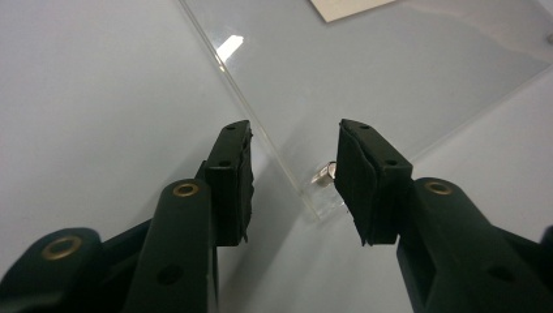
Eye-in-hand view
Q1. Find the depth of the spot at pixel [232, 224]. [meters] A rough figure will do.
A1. The spot at pixel [232, 224] sits about 0.08 meters away.

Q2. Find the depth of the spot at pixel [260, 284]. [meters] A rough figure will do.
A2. The spot at pixel [260, 284] sits about 0.11 meters away.

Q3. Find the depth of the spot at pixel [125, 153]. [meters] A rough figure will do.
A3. The spot at pixel [125, 153] sits about 0.11 meters away.

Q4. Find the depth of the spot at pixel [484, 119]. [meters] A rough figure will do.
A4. The spot at pixel [484, 119] sits about 0.17 meters away.

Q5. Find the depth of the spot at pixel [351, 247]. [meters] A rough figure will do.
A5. The spot at pixel [351, 247] sits about 0.12 meters away.

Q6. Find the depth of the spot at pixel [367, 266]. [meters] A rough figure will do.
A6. The spot at pixel [367, 266] sits about 0.12 meters away.

